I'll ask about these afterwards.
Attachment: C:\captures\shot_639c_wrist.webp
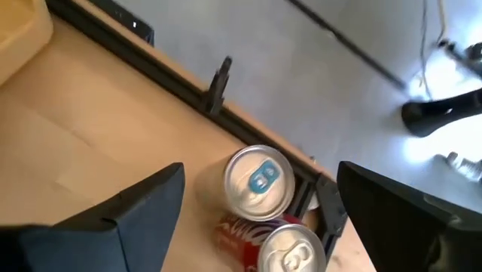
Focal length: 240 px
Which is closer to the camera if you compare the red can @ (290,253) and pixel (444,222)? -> Closer: pixel (444,222)
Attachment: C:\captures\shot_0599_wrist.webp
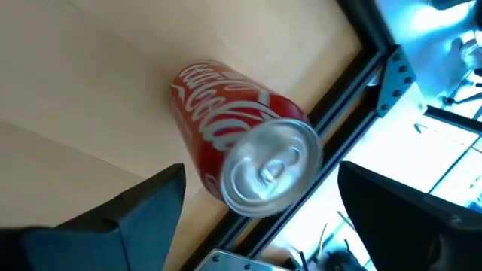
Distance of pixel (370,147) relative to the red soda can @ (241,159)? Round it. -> 0.30 m
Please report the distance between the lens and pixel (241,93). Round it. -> Depth: 0.13 m.
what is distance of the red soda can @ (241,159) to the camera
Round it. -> About 0.11 m.
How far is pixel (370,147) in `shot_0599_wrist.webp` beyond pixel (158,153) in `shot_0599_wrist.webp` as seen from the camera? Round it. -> About 0.12 m further away.
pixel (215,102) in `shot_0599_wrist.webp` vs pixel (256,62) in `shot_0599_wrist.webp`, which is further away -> Pixel (256,62) in `shot_0599_wrist.webp`, it's more distant.
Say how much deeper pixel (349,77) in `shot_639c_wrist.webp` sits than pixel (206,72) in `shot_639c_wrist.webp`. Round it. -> 0.32 m behind.
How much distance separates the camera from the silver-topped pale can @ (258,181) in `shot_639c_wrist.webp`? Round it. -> 0.18 m.
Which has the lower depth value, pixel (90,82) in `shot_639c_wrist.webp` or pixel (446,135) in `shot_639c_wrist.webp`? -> It's pixel (90,82) in `shot_639c_wrist.webp`.
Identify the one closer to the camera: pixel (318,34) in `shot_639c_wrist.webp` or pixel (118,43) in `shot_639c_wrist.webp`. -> Pixel (118,43) in `shot_639c_wrist.webp` sits closer.
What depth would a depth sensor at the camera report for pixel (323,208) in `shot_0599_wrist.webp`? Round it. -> Around 0.36 m.
